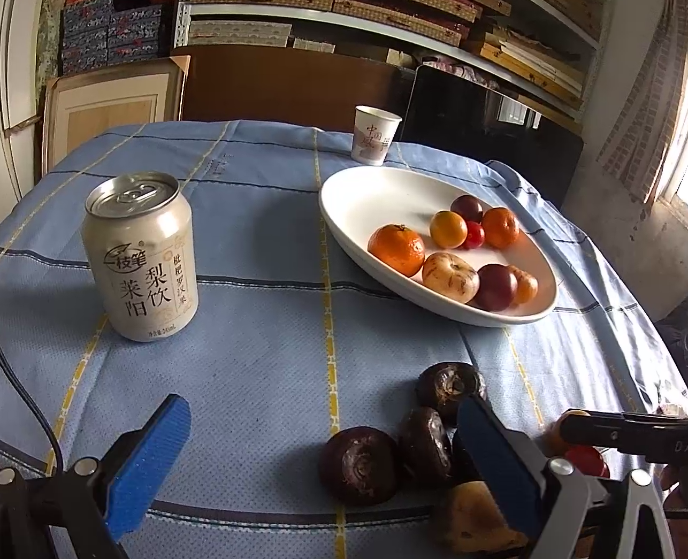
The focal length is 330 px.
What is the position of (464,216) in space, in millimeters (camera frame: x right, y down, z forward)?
(140, -75, 361)

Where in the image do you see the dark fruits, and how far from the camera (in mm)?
(360, 465), 136 mm

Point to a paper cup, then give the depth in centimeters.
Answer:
(376, 133), 46.2 centimeters

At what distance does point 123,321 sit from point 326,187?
0.703ft

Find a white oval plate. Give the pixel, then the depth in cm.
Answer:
(355, 211), 33.4 cm

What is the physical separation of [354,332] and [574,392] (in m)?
0.207

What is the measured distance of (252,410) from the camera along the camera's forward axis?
0.538 feet

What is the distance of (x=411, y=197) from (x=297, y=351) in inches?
10.72

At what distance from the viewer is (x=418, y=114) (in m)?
1.152

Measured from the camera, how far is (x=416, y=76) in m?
1.060

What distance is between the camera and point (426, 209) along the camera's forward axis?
0.395 meters

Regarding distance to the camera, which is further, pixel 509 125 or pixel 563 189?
pixel 563 189

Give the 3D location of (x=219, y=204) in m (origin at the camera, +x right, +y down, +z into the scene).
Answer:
(-0.126, -0.079, 0.316)

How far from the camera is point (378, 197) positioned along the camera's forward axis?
1.220ft

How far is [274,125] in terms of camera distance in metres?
0.548

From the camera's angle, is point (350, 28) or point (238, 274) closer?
point (238, 274)

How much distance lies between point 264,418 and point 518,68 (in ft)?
5.238

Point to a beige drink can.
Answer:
[141,259]

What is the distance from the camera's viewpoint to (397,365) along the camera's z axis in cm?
21.0

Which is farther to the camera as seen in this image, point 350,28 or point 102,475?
point 350,28

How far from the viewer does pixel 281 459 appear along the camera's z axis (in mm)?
146
